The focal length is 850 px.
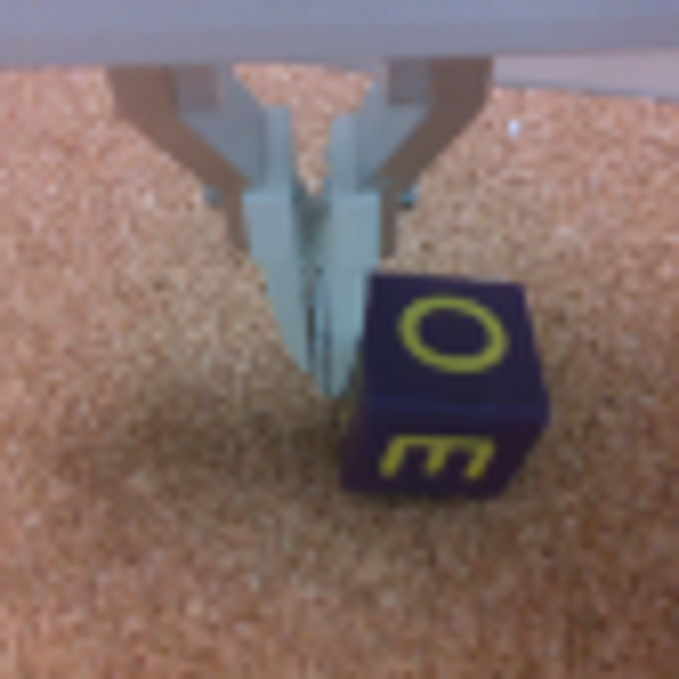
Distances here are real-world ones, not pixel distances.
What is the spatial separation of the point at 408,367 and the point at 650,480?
64 mm

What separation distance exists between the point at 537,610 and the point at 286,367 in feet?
0.269

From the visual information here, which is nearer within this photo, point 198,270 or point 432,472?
point 432,472

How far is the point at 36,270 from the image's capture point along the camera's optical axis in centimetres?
23.8

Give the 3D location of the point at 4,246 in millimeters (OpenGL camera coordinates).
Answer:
(-98, 27, -245)

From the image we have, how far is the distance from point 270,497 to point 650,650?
0.270 feet

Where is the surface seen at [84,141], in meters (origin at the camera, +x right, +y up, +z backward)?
(-0.084, 0.064, -0.273)

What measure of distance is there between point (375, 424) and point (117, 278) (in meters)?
0.106

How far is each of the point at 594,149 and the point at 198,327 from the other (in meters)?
0.129

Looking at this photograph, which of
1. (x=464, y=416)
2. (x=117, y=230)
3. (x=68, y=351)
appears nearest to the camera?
(x=464, y=416)

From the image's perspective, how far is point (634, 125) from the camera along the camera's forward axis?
0.260m

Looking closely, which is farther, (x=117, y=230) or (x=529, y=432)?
(x=117, y=230)

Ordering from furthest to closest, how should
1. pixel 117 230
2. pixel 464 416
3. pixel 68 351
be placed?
pixel 117 230, pixel 68 351, pixel 464 416

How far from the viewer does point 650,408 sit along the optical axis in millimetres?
197

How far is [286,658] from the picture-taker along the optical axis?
0.546ft

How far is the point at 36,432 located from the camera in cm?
20.4

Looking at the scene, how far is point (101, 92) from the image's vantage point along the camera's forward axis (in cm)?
28.9

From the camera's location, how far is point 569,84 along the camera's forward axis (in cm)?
27.0

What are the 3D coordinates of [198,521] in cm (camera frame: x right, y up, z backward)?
(-3.3, -4.0, -18.6)

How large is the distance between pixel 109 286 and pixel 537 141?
13.3 centimetres

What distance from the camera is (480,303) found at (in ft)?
0.568

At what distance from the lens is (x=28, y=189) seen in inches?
10.23

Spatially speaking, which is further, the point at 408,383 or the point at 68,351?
the point at 68,351
